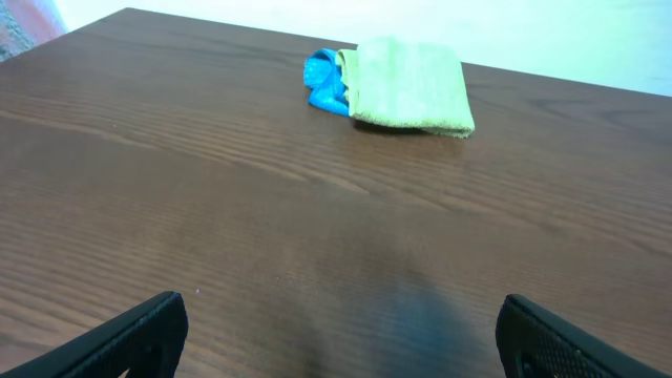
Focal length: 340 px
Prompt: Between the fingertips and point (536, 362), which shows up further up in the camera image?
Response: The fingertips.

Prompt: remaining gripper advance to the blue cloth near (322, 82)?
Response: 369 millimeters.

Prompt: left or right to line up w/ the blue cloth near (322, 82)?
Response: Left.

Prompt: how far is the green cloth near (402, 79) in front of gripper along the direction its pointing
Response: 326 millimeters.

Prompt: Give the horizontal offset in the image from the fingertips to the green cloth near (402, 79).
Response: 71 millimeters right.

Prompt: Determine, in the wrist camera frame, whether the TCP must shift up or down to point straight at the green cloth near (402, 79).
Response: Up.

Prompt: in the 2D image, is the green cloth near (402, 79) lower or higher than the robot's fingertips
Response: Higher.

